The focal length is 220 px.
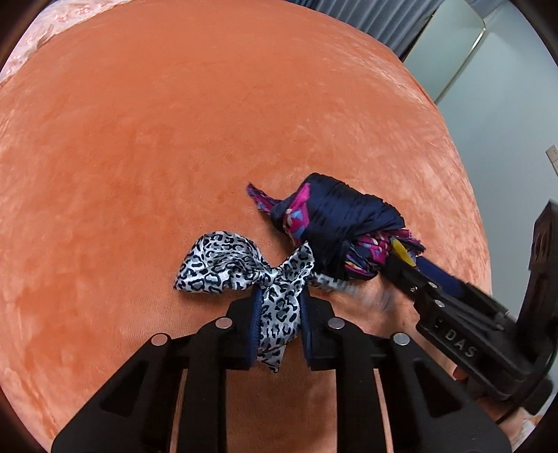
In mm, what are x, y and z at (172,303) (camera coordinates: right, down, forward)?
(-61, 44, 105)

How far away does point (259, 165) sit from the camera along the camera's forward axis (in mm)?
160

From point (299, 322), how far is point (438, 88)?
223.0 cm

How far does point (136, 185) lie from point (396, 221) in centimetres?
17.2

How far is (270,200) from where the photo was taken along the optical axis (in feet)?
0.48

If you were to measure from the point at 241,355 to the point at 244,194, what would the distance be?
10.6 centimetres

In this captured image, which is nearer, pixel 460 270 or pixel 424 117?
pixel 460 270

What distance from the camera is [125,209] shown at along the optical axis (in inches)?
4.53

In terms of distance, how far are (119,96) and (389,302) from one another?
0.33m

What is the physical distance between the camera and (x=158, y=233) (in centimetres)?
11.7

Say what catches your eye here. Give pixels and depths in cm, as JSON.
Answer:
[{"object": "leopard-print scarf", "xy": [223, 265], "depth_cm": 10.3}, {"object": "orange bed cover", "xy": [174, 139], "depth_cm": 14.7}]

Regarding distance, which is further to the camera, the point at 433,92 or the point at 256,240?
the point at 433,92

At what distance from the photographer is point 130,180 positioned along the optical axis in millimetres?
123

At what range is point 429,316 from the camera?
0.09 m

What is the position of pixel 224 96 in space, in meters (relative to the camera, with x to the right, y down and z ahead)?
(-0.056, -0.132, 0.183)

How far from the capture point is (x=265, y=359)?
0.09m

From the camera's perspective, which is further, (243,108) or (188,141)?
(243,108)

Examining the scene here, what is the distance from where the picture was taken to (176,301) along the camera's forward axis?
0.11m
